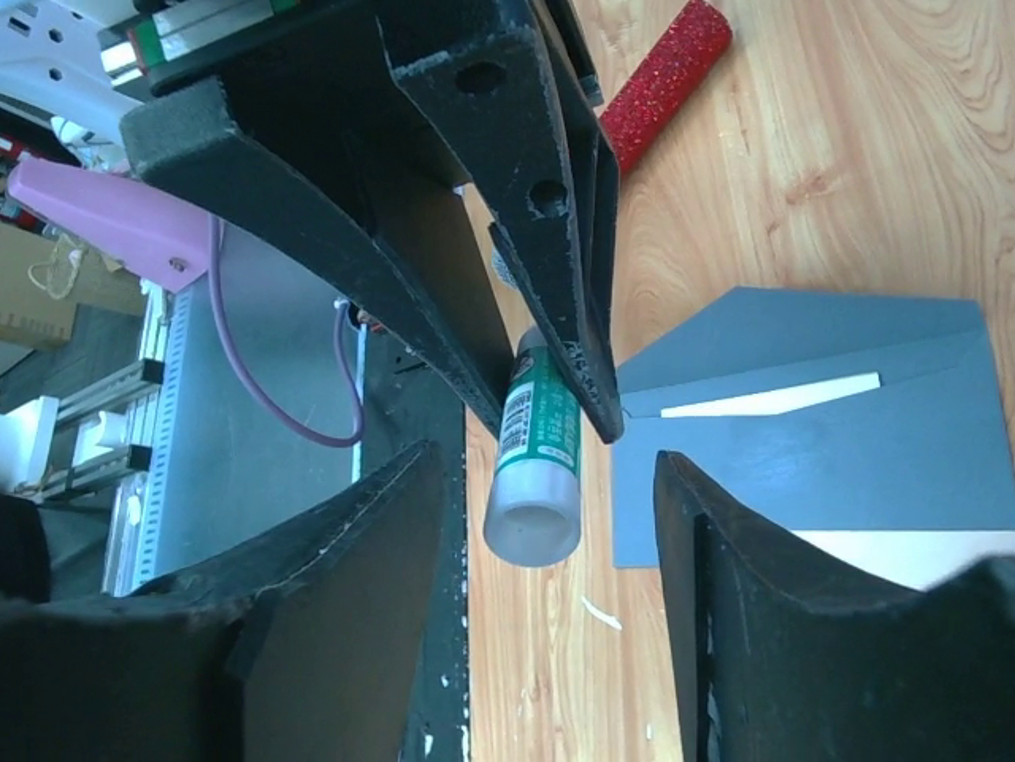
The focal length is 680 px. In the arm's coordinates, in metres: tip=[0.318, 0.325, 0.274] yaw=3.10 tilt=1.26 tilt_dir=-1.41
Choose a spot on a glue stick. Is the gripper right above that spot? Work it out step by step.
Glue stick: at (532, 527)
Going straight down, the gripper lands at: (546, 459)
Offset right in the picture ≈ 0.003 m
Offset up in the picture ≈ -0.016 m
Picture right, in the arm's axes = (cos(yaw), sin(yaw)) = (cos(3.10), sin(3.10)) = (-0.999, 0.042)
Picture up, in the arm's axes = (-sin(yaw), cos(yaw)) = (-0.042, -0.999)
Move = offset right × picture right + offset up × picture up = 0.003 × (-0.999, 0.042) + (-0.016) × (-0.042, -0.999) = (-0.002, 0.016) m
New position = tip + move = (0.318, 0.325) + (-0.002, 0.016) = (0.316, 0.341) m
Length of the move = √((-0.002)² + 0.016²) = 0.016 m
Lined up (within 0.02 m)? 0.016 < 0.02, so yes
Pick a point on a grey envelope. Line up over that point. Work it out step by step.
Grey envelope: at (880, 461)
Going straight down, the gripper lands at: (546, 459)
Offset right in the picture ≈ 0.033 m
Offset up in the picture ≈ 0.039 m
Picture right, in the arm's axes = (cos(yaw), sin(yaw)) = (cos(3.10), sin(3.10)) = (-0.999, 0.042)
Picture up, in the arm's axes = (-sin(yaw), cos(yaw)) = (-0.042, -0.999)
Move = offset right × picture right + offset up × picture up = 0.033 × (-0.999, 0.042) + 0.039 × (-0.042, -0.999) = (-0.035, -0.038) m
New position = tip + move = (0.318, 0.325) + (-0.035, -0.038) = (0.283, 0.287) m
Length of the move = √((-0.035)² + (-0.038)²) = 0.052 m
Already lined up (within 0.02 m)? 0.052 ≥ 0.02, so no
